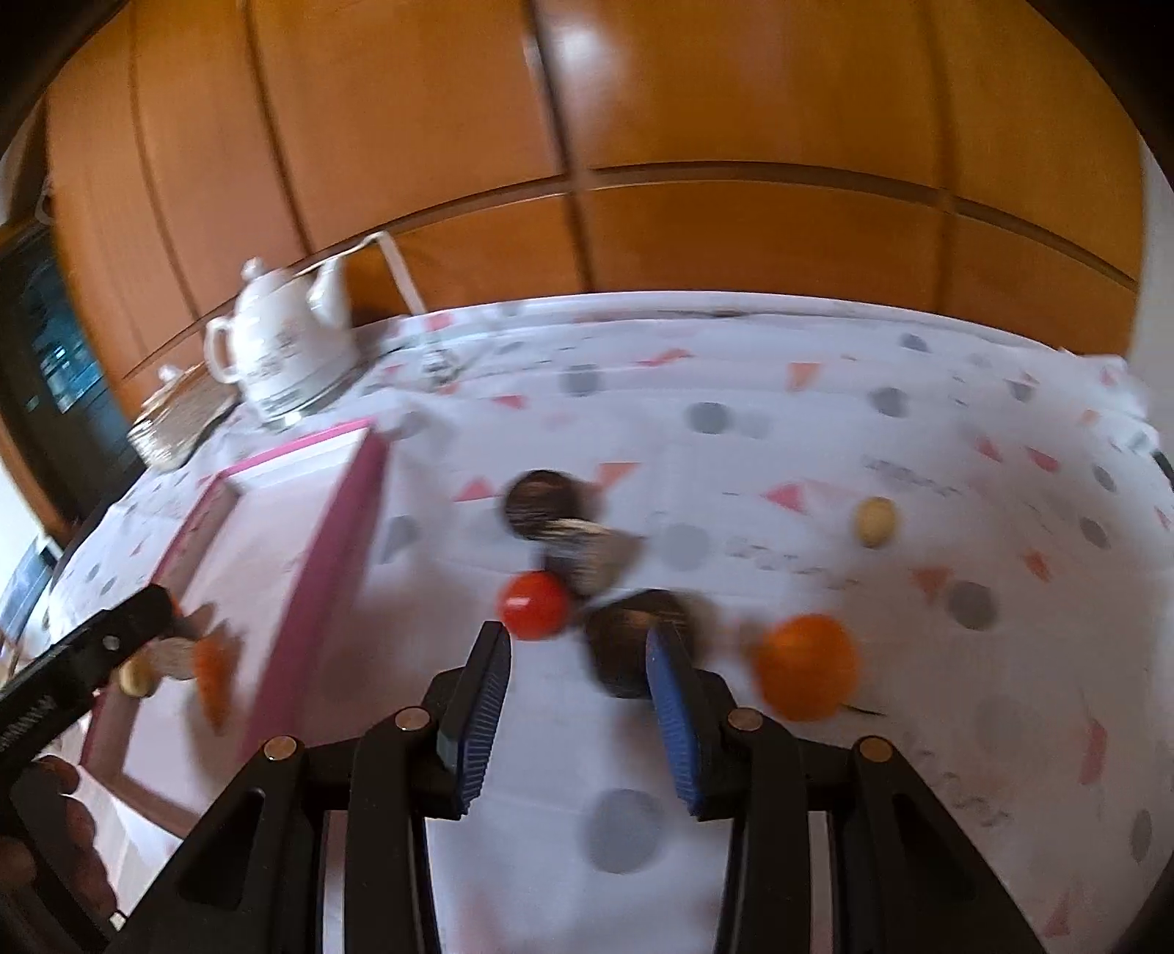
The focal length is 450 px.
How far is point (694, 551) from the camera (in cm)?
21.9
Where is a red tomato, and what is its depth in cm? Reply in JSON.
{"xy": [536, 604], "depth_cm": 18.3}
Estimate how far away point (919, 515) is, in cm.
20.4
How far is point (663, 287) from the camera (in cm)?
42.5
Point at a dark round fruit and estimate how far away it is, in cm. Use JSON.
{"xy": [624, 639], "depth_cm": 16.2}
